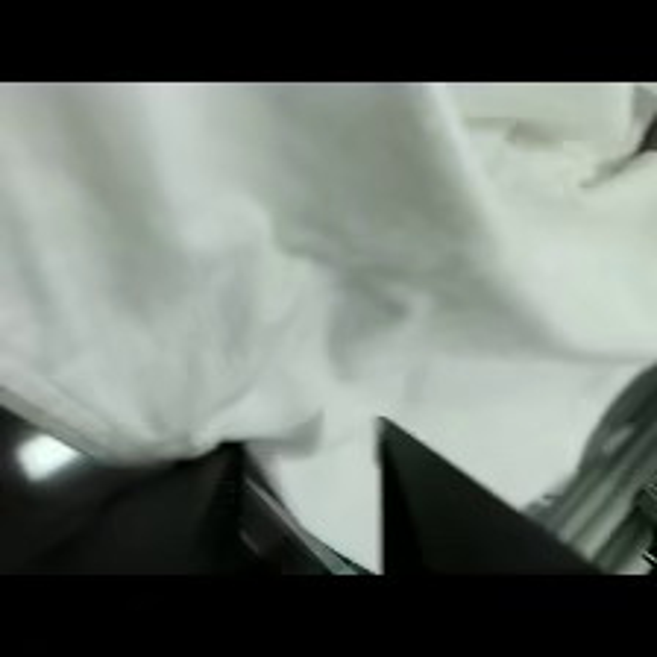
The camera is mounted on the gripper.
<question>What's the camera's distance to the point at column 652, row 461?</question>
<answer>The point at column 652, row 461 appears at a camera distance of 487 mm.</answer>
